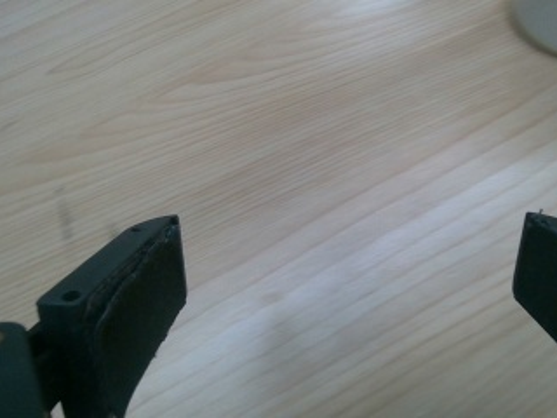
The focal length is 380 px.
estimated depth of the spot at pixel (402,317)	141 mm
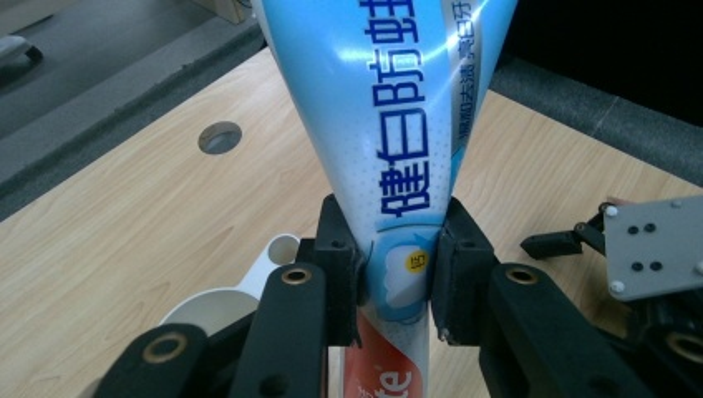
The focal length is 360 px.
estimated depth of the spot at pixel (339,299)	79 mm
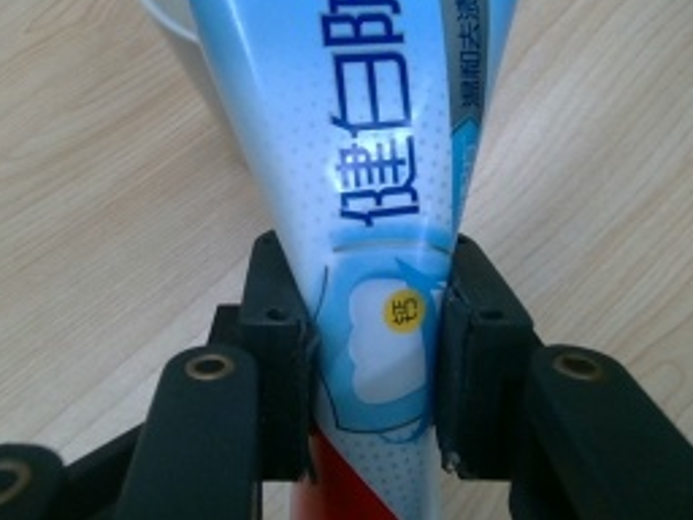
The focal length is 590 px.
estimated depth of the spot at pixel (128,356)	212 mm
